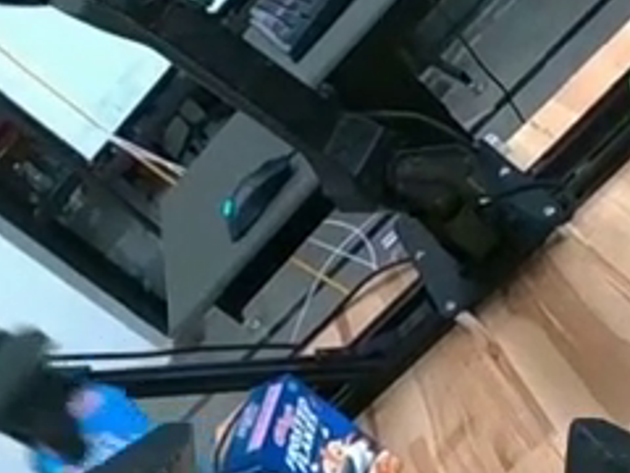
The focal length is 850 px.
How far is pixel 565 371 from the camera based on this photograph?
22.54 inches

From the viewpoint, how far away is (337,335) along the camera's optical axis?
0.855 meters

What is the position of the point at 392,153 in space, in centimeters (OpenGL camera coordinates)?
(6.0, 6.2, -66.7)

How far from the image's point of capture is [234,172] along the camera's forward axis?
133.3 cm

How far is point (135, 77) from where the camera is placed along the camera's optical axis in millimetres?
3299

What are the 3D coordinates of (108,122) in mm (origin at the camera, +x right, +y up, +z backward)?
(-804, 439, -3369)

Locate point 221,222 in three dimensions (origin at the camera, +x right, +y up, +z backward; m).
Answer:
(-0.131, 0.018, -1.208)

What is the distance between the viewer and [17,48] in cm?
325.0

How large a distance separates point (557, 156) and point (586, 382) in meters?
0.247

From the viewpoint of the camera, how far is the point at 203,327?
105.7cm

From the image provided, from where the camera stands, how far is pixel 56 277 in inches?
148.55

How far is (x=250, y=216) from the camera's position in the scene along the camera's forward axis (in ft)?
3.575

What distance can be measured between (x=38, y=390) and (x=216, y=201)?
2.587 ft

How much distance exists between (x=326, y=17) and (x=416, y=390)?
0.567 meters

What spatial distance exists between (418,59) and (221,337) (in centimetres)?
41.4

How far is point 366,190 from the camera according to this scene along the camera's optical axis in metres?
0.657

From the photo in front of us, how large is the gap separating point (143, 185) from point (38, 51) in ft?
2.168

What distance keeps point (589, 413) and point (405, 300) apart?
251mm
